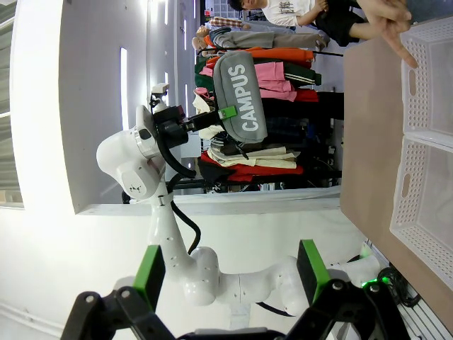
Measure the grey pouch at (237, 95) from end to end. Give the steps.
Actual size ~ 20.5 cm
Opposite edges: (229, 51), (247, 143)
Size in pixels = sqrt((247 - 229)**2 + (143 - 51)**2) = 94 px
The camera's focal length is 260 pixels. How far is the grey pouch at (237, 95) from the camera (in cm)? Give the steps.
Distance from the camera = focal length * actual size / size in pixels = 260 * 20.5 / 94 = 56.7 cm
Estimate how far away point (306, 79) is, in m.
1.665
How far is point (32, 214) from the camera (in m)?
1.826
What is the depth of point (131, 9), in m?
2.954
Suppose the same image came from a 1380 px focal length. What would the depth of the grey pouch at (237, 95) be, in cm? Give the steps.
Distance from the camera = focal length * actual size / size in pixels = 1380 * 20.5 / 94 = 301.0 cm
